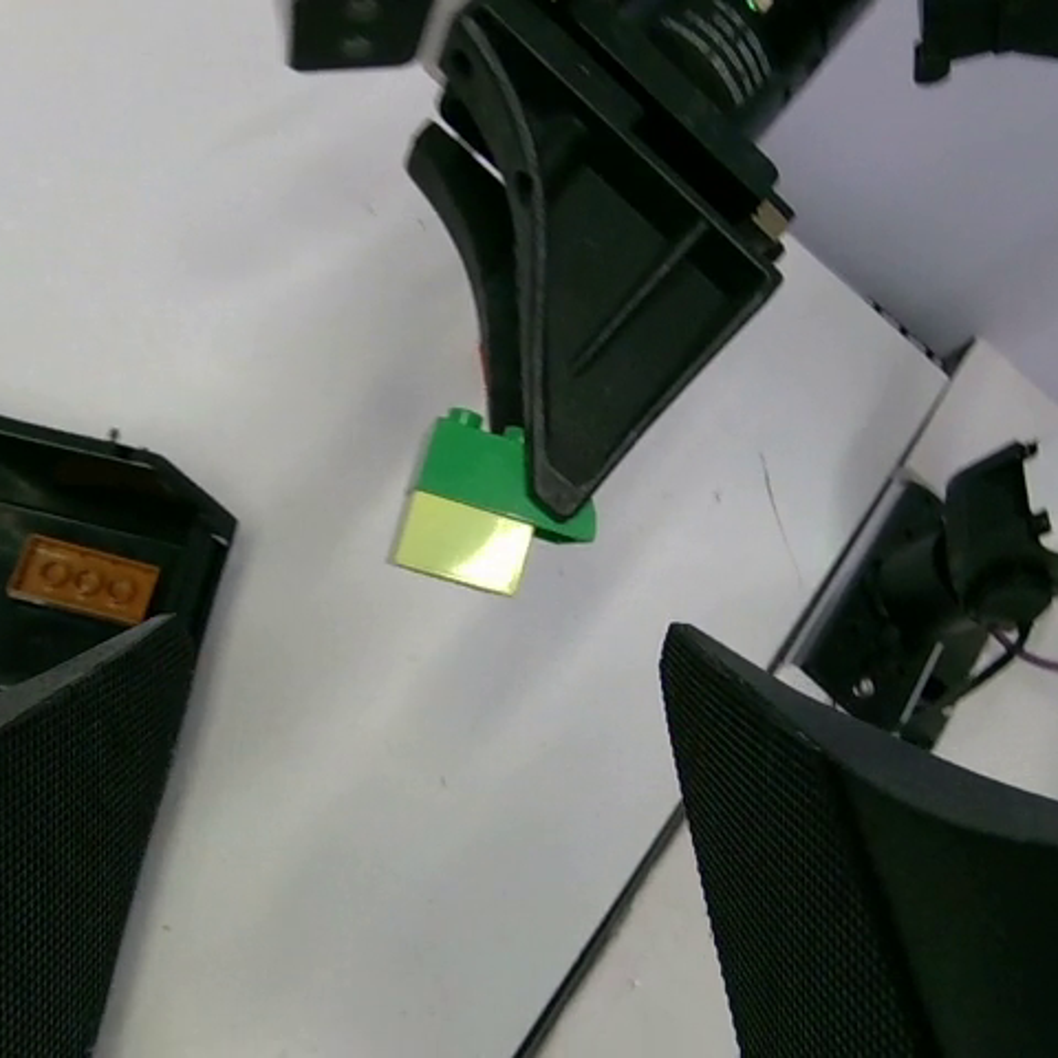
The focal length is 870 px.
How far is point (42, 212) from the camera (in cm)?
51.5
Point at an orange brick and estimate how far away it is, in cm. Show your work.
Pixel: (84, 580)
Edge pixels: (13, 564), (152, 597)
Apparent size = √((152 - 13)² + (597 - 564)²) = 143 px
True size ≈ 6.7 cm
Depth = focal length × true size / apparent size = 870 × 6.7 / 143 = 40.8 cm
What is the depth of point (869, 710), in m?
0.54
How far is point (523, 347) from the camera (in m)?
0.21
